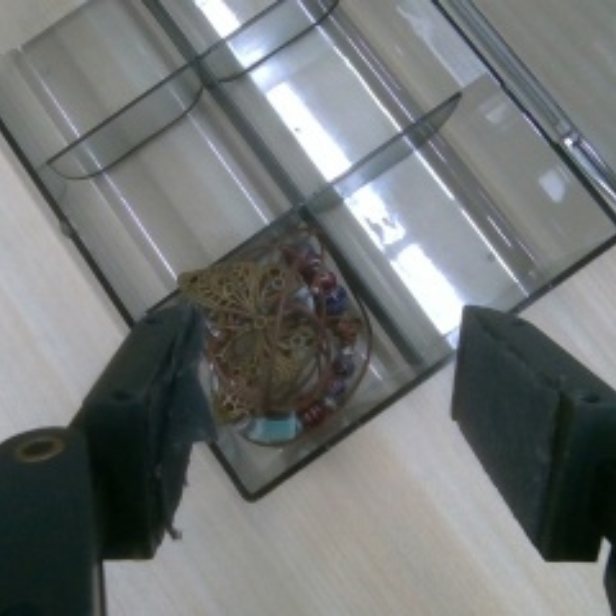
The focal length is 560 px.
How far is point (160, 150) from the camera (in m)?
0.200
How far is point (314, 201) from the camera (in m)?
0.179
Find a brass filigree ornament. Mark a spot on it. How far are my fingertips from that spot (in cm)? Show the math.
Where the fingertips would meet: at (320, 340), depth ≈ 11.2 cm
Brass filigree ornament: at (291, 334), depth ≈ 15.6 cm
Forward = object depth - fingertip depth = 15.6 - 11.2 = 4.4 cm
Right of the fingertips ≈ -0.5 cm
Down from the fingertips ≈ 0.1 cm
Straight-line distance = sqrt(forward^2 + right^2 + down^2) = sqrt(4.4^2 + (-0.5)^2 + 0.1^2) = 4.4 cm
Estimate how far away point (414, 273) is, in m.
0.191
